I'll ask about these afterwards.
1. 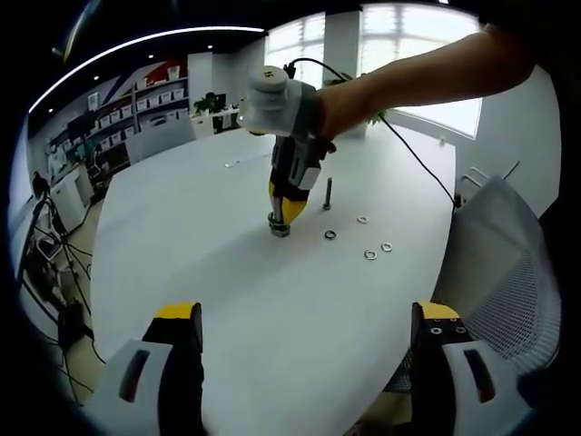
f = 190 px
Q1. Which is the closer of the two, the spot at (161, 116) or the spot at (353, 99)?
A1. The spot at (353, 99)

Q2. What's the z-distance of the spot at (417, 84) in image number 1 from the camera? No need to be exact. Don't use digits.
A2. Fifteen centimetres

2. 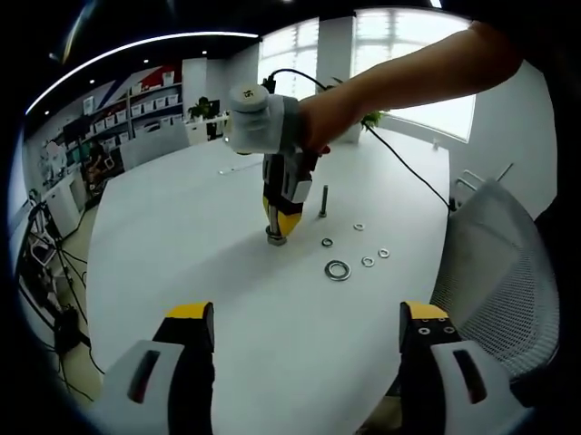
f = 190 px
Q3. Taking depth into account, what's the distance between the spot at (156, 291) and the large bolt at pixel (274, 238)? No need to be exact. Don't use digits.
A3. Twenty centimetres

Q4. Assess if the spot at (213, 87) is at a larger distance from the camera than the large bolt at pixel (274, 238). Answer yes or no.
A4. Yes

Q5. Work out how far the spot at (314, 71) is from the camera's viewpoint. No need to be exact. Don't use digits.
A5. Two hundred seventy-four centimetres

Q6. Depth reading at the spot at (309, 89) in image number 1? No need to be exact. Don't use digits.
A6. Seventeen centimetres

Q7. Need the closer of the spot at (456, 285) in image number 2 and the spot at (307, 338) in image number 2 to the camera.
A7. The spot at (307, 338) in image number 2

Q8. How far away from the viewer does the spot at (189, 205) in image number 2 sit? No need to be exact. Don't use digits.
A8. Thirty-eight centimetres

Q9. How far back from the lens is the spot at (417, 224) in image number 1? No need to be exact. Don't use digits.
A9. Thirty-three centimetres

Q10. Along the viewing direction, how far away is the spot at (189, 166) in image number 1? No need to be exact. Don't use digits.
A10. Fifty-six centimetres

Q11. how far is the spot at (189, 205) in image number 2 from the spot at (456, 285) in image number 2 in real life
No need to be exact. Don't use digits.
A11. Fifty-three centimetres

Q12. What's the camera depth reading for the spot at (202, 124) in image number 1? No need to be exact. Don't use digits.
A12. Two hundred eight centimetres

